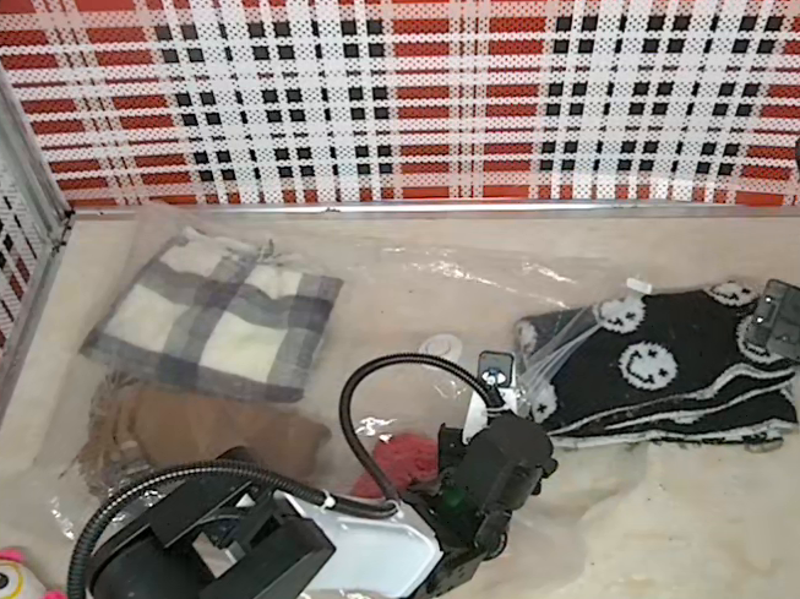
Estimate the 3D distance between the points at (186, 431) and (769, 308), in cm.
60.5
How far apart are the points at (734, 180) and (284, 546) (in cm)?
95.3
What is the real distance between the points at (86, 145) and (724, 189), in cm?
87.6
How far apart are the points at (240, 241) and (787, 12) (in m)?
0.719
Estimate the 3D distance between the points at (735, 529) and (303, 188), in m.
0.727
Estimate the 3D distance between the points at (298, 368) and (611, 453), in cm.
36.4
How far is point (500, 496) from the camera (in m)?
0.734
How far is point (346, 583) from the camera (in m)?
0.609
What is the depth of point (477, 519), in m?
0.726
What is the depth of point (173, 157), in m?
1.214
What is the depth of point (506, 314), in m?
1.083
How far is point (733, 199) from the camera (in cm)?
127.7
